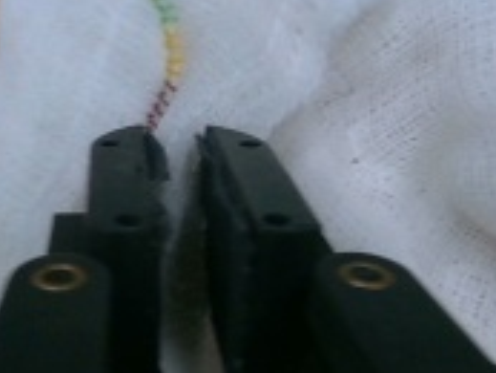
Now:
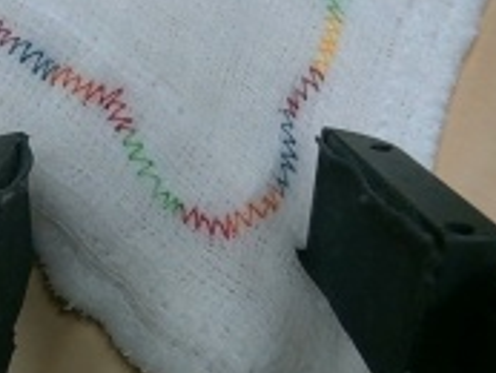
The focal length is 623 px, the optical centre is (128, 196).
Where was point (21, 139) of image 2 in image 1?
on the gripper
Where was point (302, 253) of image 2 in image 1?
moved
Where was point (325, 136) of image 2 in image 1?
on the gripper
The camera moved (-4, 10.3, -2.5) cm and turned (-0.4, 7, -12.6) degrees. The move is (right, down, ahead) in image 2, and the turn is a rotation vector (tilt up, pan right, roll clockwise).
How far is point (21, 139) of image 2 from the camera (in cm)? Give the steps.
Match in image 1: it moves with the camera, so can't triangulate
Depth by eye ~ 9.4 cm
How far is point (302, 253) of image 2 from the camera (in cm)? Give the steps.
Match in image 1: it moved, so can't triangulate
Depth by eye ~ 10.1 cm
